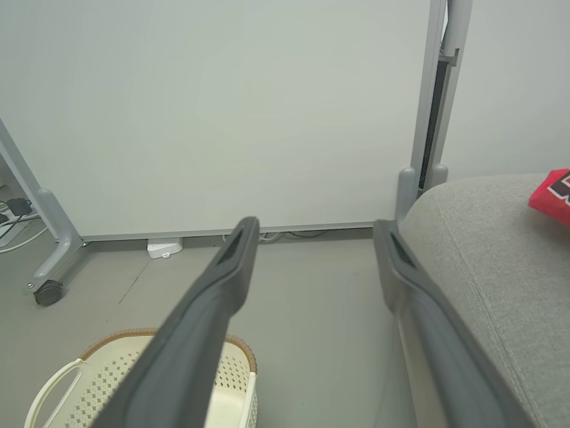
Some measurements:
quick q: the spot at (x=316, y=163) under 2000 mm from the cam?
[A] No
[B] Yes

B

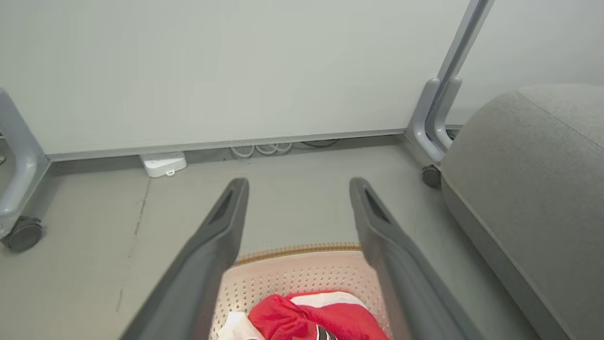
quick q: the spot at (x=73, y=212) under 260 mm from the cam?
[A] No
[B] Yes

A

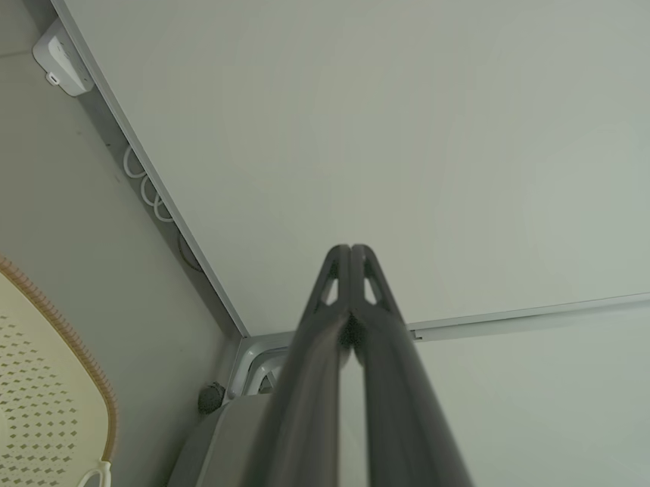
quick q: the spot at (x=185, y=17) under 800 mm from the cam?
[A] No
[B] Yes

B

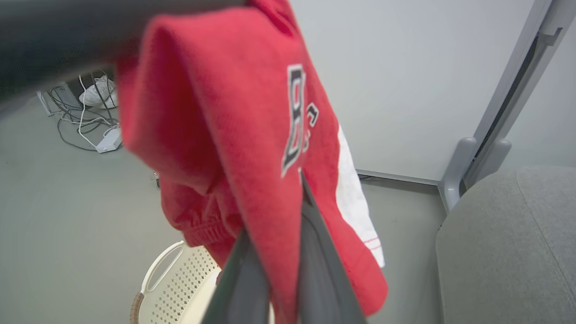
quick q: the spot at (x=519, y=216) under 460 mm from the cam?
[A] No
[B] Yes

B

